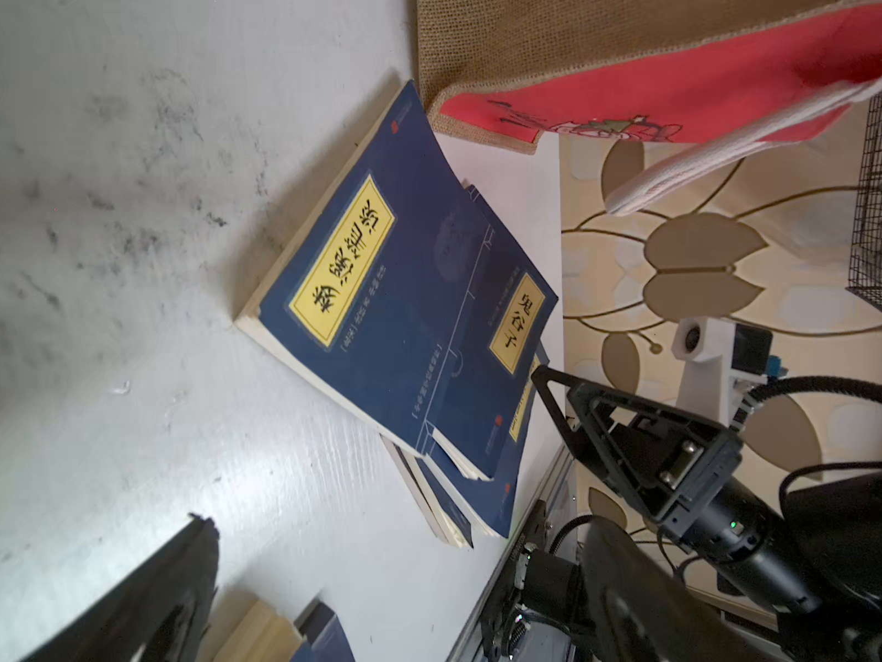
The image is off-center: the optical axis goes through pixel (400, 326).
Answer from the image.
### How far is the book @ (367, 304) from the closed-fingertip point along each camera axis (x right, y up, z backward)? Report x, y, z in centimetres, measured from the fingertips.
(-1.9, 6.3, -10.8)

